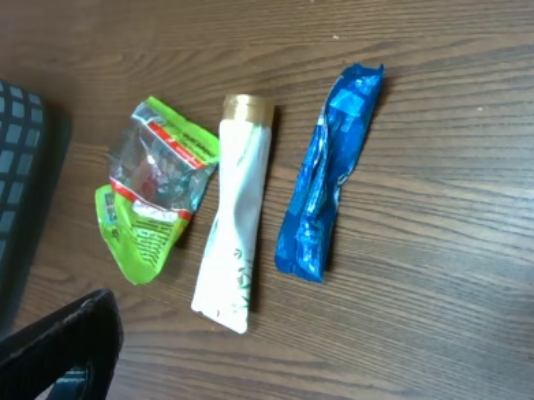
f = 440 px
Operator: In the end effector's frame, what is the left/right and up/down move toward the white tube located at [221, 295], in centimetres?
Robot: Move the gripper 10cm to the left and 21cm down.
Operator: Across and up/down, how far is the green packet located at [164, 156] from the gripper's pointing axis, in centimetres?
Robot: Go 18cm to the left and 12cm down.
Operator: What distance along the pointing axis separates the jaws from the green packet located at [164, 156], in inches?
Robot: Around 13in forward.
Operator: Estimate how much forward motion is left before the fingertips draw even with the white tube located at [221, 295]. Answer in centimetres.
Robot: The white tube located at [221, 295] is 24cm ahead.
